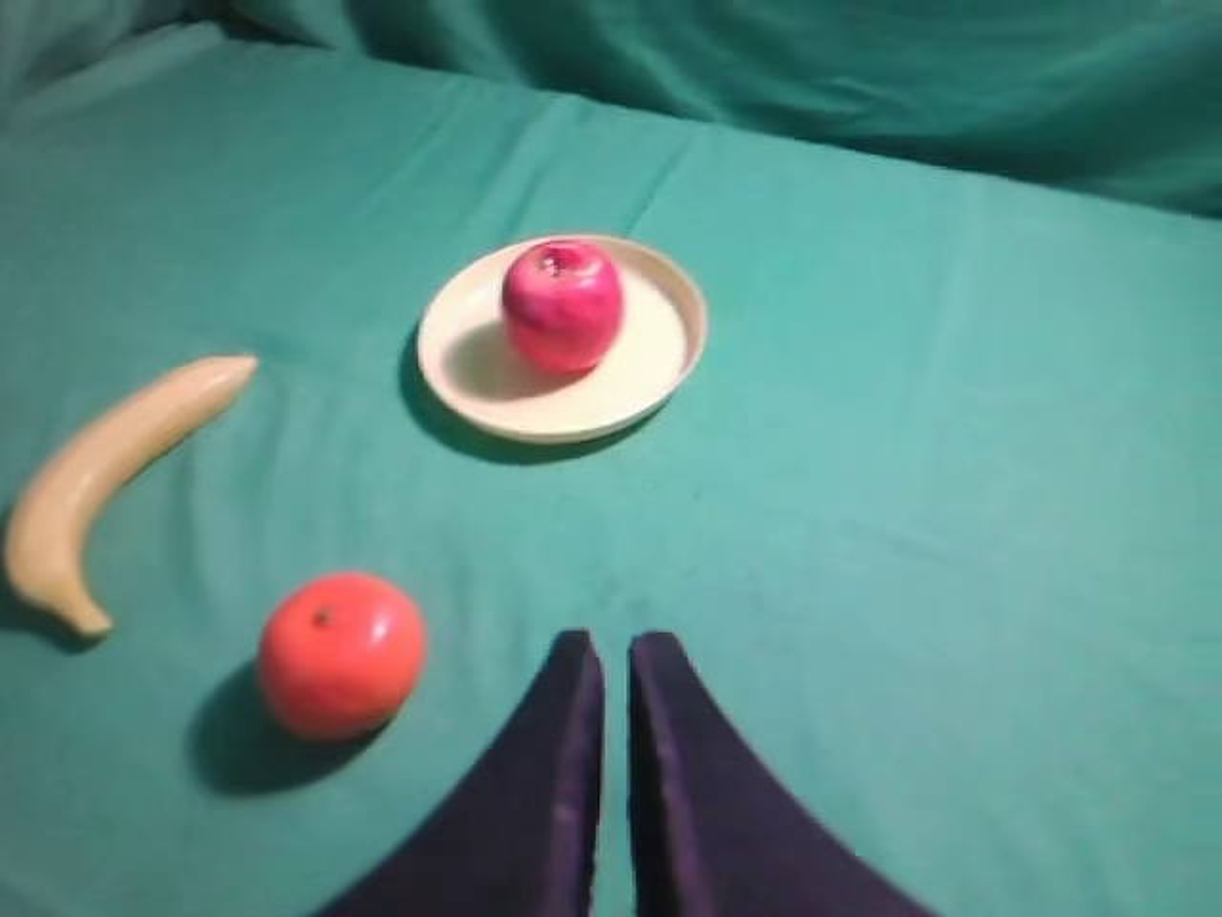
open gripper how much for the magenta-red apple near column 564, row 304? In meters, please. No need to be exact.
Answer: That'd be about 0.08 m.
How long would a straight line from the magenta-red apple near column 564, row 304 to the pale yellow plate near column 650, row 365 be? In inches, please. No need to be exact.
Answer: Close to 3 in.
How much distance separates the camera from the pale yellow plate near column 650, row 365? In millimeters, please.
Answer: 614 mm from the camera.
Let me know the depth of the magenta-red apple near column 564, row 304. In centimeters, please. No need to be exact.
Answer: It's roughly 55 cm from the lens.
